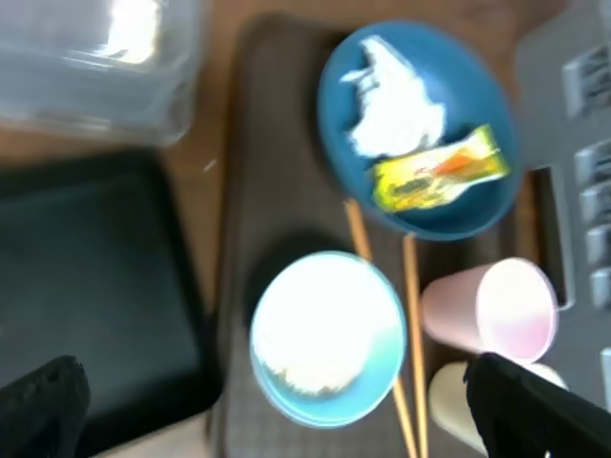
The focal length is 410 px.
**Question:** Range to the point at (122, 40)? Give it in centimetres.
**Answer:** 32.0 cm.

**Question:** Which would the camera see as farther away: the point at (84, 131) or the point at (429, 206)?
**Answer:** The point at (429, 206).

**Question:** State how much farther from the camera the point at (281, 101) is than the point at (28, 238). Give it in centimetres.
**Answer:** 9.6 cm.

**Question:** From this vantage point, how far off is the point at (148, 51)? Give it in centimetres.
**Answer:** 32.4 cm.

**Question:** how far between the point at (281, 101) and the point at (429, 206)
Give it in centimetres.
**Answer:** 16.2 cm.

